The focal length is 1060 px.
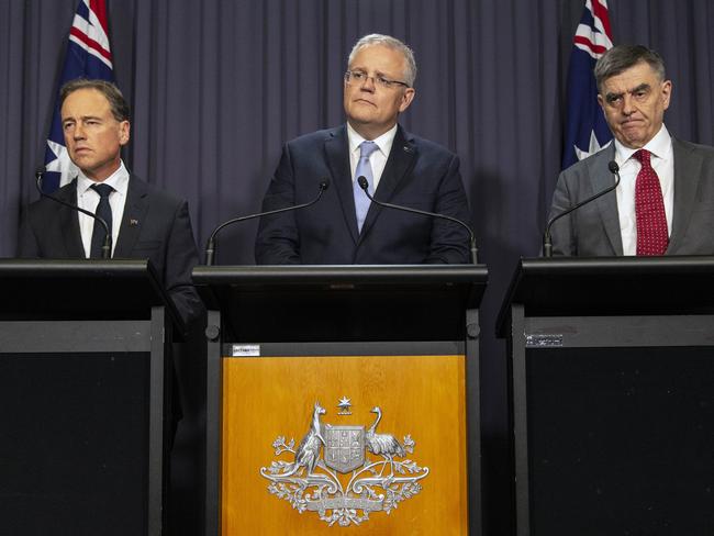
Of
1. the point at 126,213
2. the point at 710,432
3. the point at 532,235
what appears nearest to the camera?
the point at 710,432

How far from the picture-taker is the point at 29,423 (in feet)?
7.78

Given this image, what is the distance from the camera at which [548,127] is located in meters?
4.18

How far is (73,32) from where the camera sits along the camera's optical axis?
4.13 meters

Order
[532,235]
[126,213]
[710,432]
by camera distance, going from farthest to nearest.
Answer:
[532,235], [126,213], [710,432]

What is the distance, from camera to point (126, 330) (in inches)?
94.7

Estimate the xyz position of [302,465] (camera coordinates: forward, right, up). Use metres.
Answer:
(2.30, -0.12, -0.43)

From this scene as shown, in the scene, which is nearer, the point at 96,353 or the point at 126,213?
the point at 96,353

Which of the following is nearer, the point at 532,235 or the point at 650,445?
the point at 650,445

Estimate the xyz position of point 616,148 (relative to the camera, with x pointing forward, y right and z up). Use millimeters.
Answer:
(3291, 808, 371)

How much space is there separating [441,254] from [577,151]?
1213 millimetres

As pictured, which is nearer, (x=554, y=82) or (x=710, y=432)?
(x=710, y=432)

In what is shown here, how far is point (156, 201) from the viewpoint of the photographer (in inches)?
135

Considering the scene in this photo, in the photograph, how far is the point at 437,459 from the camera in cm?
232

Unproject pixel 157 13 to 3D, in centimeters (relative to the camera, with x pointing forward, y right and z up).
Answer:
(425, -80, 102)

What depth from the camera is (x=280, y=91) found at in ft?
13.8

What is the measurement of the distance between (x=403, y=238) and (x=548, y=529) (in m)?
1.17

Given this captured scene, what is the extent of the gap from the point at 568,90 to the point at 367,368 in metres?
2.19

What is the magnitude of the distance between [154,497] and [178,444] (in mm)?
1553

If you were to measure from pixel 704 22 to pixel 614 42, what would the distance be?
37cm

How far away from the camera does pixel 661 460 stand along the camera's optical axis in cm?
229

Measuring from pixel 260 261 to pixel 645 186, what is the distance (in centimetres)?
115

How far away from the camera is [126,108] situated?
11.7ft
